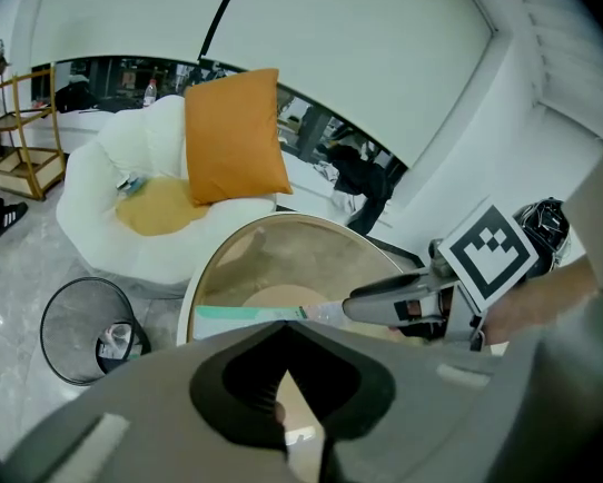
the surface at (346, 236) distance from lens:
0.53 meters
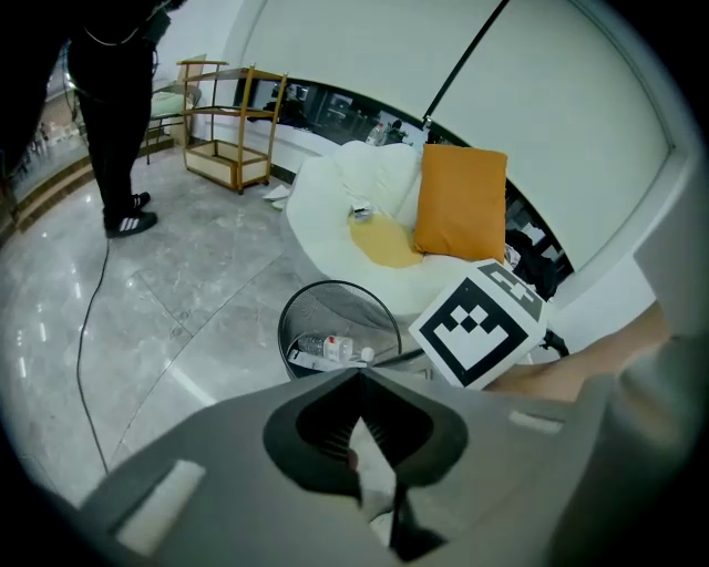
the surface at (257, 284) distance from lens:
0.55 meters
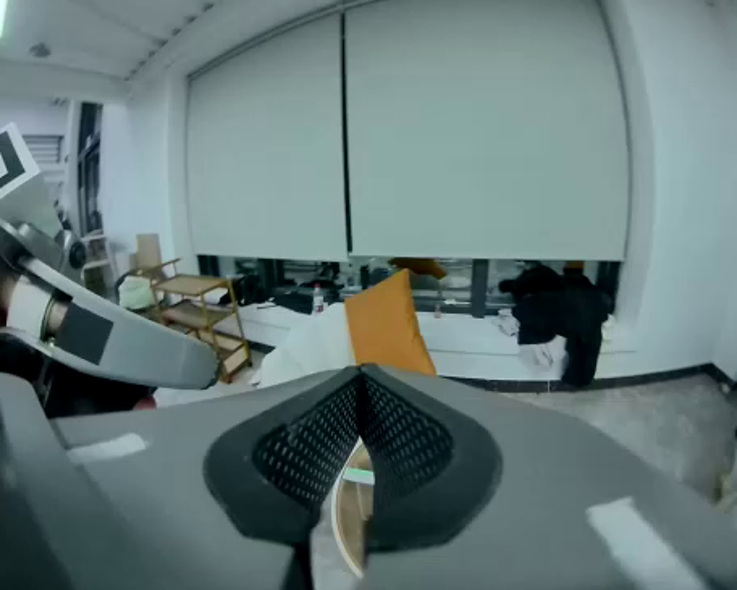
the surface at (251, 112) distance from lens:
1.41 meters
